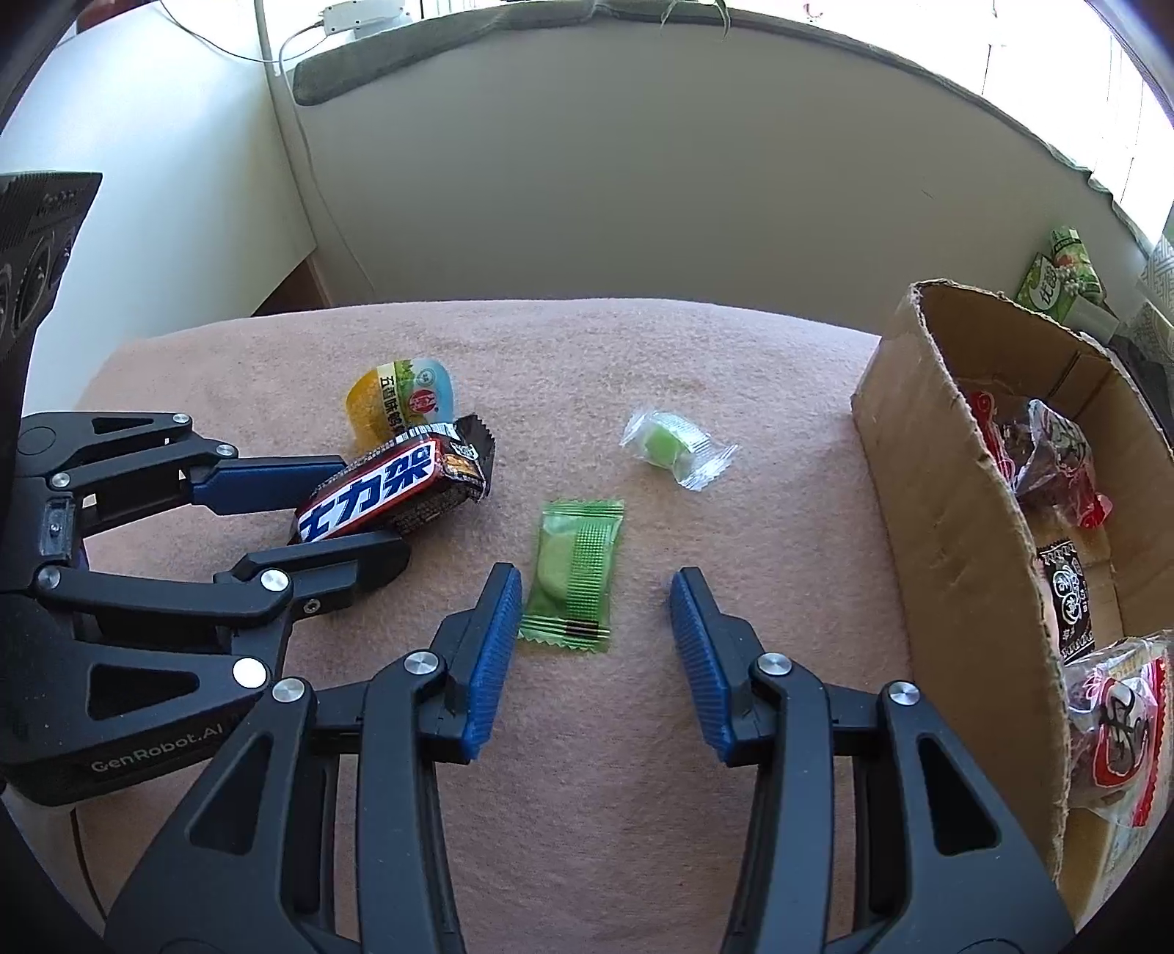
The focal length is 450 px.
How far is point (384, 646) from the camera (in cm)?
11.6
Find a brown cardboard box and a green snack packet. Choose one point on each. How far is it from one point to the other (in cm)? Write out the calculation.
Brown cardboard box: at (960, 534), depth ≈ 8.0 cm
Green snack packet: at (569, 607), depth ≈ 12.0 cm
Gap across the image ≈ 9.7 cm
Depth gap = 12.0 − 8.0 = 4.0 cm
Straight-line distance = √(gap across the image² + depth gap²) = √(9.7² + 4.0²) = 10.5 cm
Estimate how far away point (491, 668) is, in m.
0.085
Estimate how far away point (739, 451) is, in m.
0.151
